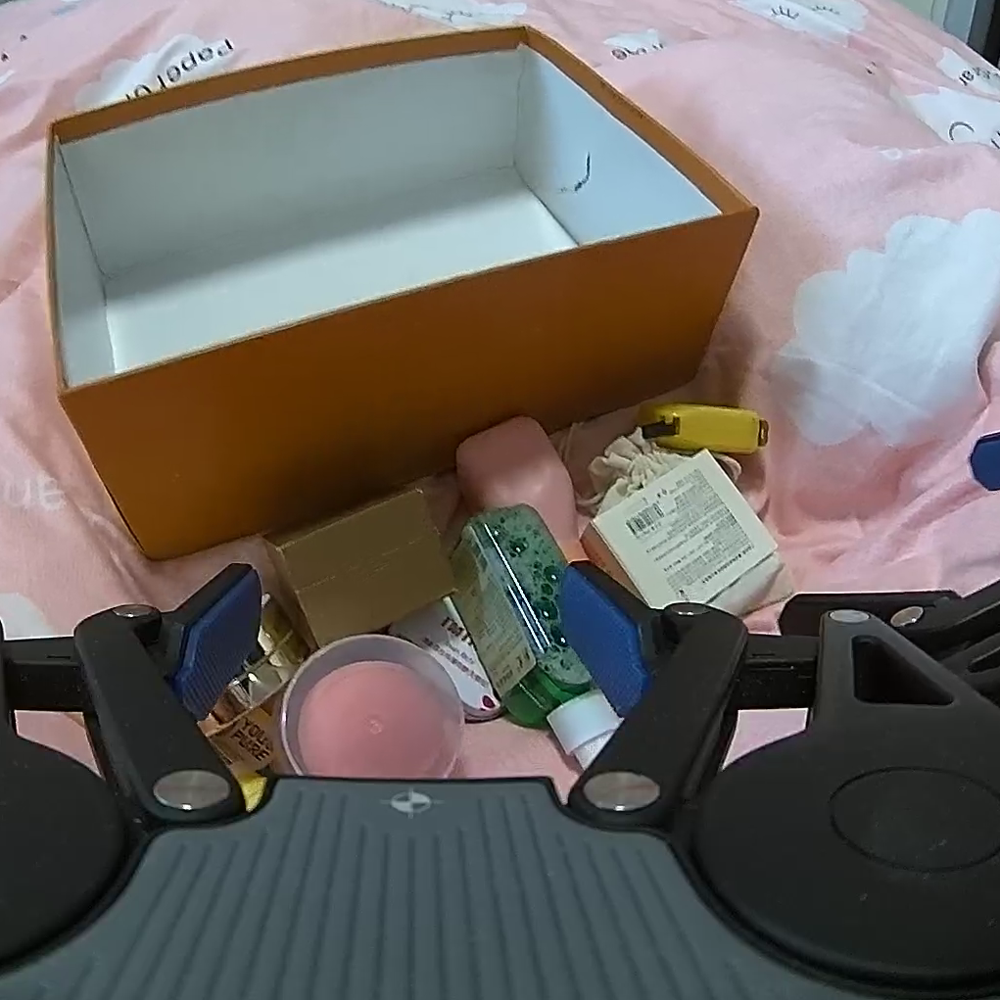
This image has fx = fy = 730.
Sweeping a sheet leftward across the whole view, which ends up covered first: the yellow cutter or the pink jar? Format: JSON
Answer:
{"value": "the yellow cutter"}
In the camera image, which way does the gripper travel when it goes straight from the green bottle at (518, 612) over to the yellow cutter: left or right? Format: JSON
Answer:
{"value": "right"}
